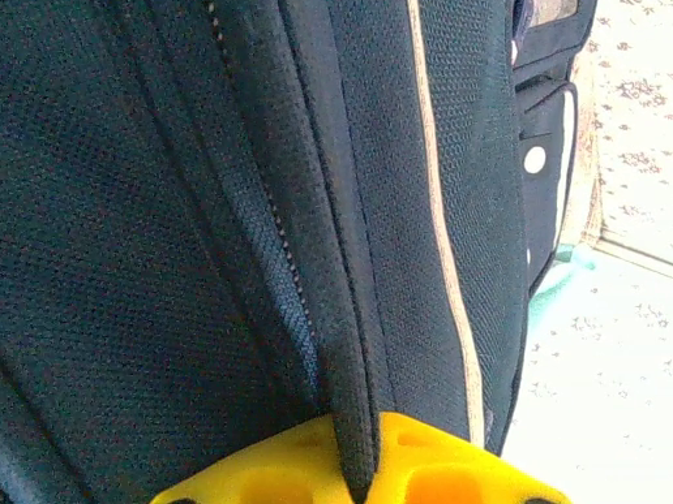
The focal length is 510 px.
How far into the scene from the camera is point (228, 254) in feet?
0.252

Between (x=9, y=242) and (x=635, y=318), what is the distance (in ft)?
2.665

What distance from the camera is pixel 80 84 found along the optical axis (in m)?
0.067

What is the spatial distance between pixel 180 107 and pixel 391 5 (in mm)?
38

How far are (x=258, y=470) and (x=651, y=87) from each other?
0.584 m

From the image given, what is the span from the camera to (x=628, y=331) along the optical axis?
0.720m

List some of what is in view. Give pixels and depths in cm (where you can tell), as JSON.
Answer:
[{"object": "up-running zipper", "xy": [266, 199]}, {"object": "backpack", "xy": [81, 199], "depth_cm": 7.1}]

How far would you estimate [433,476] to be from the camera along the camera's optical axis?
70 millimetres

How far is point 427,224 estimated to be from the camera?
100 mm

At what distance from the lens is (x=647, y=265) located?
2.411ft

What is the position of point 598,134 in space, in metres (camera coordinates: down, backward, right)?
(-0.141, -0.611, 0.315)

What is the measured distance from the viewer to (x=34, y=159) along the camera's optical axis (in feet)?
0.220

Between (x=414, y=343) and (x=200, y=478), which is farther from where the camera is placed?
(x=414, y=343)

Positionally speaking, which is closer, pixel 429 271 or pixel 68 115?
pixel 68 115

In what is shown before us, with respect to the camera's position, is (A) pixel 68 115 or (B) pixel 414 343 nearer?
(A) pixel 68 115

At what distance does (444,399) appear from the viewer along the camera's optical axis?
0.378ft

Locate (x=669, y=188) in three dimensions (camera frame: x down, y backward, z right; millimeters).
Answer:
(-77, -610, 402)
